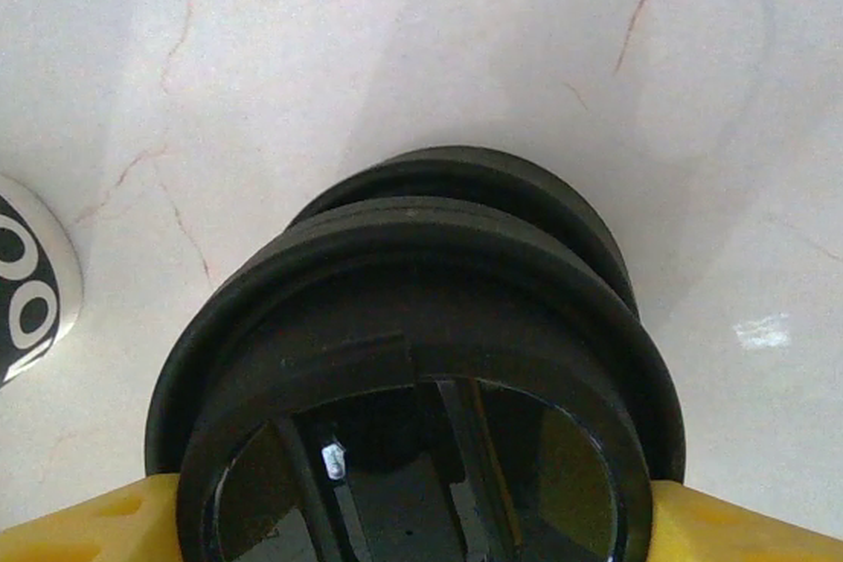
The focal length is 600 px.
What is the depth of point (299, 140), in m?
0.15
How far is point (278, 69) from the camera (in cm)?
14.8
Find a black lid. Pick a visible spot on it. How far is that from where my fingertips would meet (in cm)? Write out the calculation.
Where the fingertips would meet: pixel (418, 512), depth ≈ 9.4 cm
Black lid: pixel (407, 408), depth ≈ 7.9 cm
Ahead = object depth − fingertip depth = 7.9 − 9.4 = -1.5 cm
Right of the fingertips ≈ -0.2 cm
Down from the fingertips ≈ -1.9 cm
Total distance = √(ahead² + right² + down²) = √((-1.5)² + (-0.2)² + (-1.9)²) = 2.4 cm
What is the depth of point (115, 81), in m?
0.16
